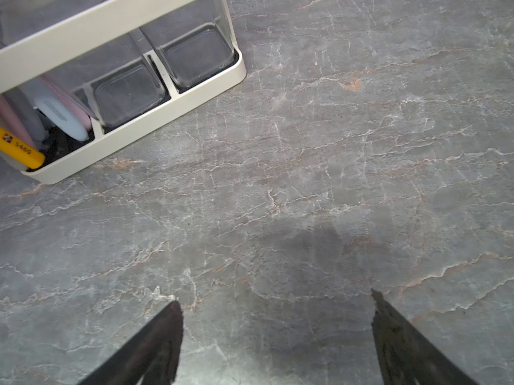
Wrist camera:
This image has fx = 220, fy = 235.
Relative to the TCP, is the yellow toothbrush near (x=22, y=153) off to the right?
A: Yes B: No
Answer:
B
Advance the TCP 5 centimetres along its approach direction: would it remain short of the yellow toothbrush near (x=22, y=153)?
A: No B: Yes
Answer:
B
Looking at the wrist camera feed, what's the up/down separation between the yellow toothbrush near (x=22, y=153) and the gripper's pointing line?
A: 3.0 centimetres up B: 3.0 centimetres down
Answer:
A
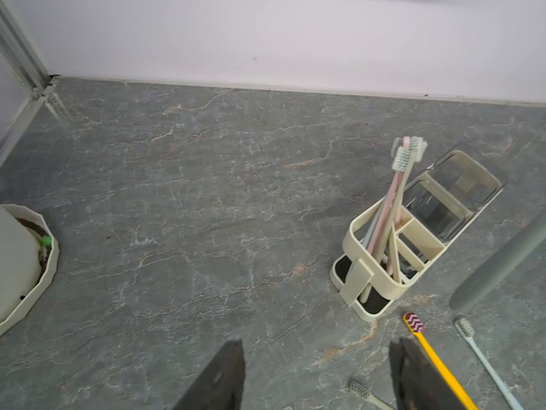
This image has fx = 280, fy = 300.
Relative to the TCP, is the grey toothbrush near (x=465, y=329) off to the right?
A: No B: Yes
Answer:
B
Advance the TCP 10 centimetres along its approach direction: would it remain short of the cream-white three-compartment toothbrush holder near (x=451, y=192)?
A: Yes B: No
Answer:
A
